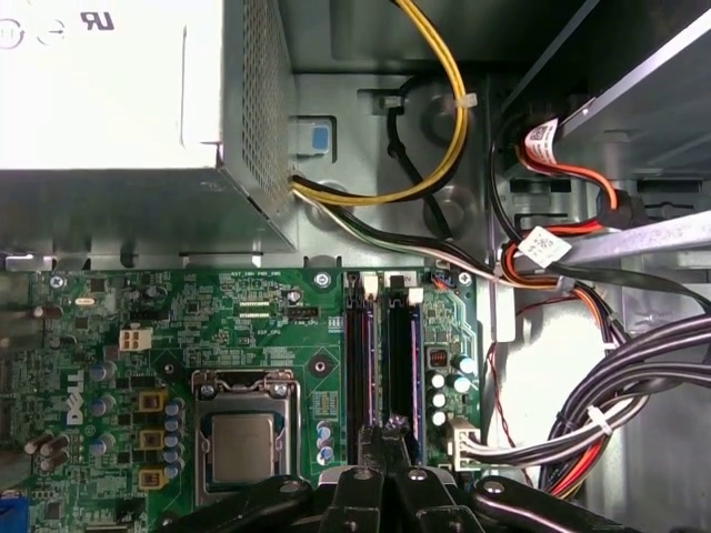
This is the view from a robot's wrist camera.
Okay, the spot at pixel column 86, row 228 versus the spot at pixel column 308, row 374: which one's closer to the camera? The closer one is the spot at pixel column 86, row 228.
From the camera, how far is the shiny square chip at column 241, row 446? Its depth is about 8.3in.
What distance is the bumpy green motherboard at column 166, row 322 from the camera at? Roughly 8.7in from the viewpoint.
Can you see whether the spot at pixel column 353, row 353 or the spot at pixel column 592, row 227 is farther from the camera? The spot at pixel column 353, row 353 is further.
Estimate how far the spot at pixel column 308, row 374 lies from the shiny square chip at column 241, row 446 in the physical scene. Close to 1.8in.
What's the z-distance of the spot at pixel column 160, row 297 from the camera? The depth is 8.7in.
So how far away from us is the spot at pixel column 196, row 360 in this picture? The camera is 8.7in from the spot at pixel column 196, row 360.
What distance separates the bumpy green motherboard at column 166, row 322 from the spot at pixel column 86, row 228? I get 3.2in.
